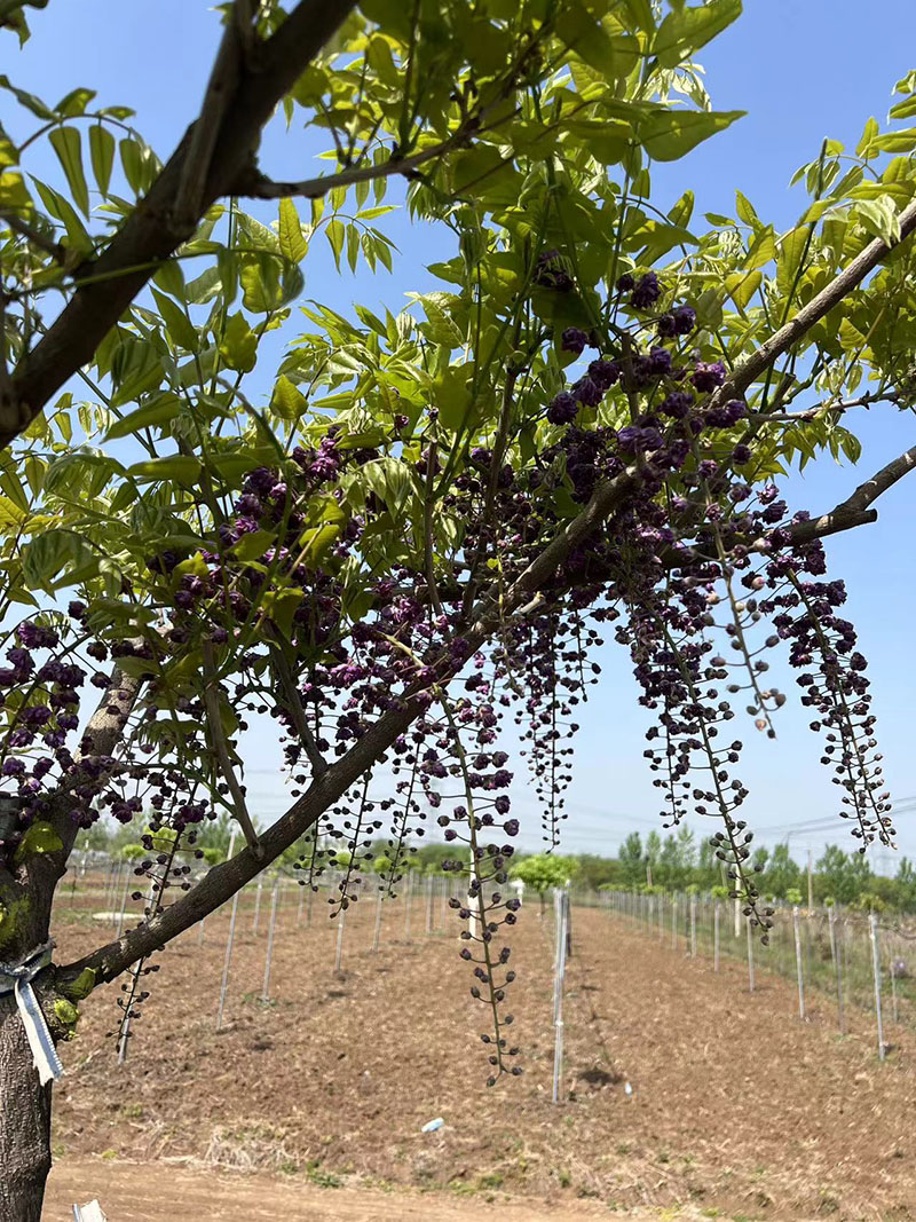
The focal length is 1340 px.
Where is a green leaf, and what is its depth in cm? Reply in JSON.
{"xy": [681, 131], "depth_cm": 97.9}
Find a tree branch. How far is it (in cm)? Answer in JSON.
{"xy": [352, 761], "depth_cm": 123.8}
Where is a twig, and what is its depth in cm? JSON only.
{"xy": [346, 176], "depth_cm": 79.0}
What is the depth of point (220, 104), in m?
0.729
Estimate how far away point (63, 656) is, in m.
1.218
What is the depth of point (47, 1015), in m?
1.319
